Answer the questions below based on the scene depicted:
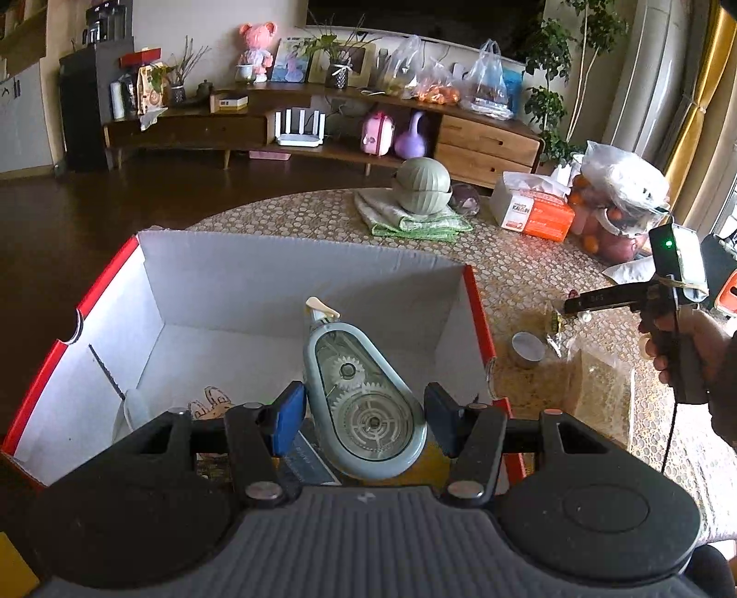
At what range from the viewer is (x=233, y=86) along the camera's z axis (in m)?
1.482

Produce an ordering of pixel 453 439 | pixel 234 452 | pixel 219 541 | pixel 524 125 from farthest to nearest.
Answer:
pixel 524 125
pixel 453 439
pixel 234 452
pixel 219 541

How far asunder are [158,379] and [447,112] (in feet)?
5.141

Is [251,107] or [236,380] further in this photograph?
[251,107]

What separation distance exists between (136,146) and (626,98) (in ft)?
9.020

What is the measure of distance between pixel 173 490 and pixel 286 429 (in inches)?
2.21

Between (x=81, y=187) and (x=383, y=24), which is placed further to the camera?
(x=81, y=187)

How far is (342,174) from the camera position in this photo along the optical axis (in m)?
1.771

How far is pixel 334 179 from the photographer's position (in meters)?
1.717

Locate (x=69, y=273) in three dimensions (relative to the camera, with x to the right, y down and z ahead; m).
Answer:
(-1.255, -0.139, 1.058)

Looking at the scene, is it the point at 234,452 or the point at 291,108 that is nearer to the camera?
the point at 234,452

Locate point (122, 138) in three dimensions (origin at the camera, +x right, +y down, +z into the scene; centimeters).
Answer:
(-149.9, -104.1, 154.9)

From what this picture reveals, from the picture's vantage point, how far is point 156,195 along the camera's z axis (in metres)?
1.504

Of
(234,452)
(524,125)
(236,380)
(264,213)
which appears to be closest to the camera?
(234,452)

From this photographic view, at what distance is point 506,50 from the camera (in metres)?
1.278

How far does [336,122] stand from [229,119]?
0.594 m

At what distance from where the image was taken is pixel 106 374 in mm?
207

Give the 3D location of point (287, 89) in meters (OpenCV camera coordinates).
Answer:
(-0.390, -1.079, 1.444)

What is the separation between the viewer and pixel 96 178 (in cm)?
165.0

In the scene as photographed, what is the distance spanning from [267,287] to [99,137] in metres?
2.318

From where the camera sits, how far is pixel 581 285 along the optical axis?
0.460m

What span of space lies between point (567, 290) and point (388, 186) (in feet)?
4.601

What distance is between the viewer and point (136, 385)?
25.2cm
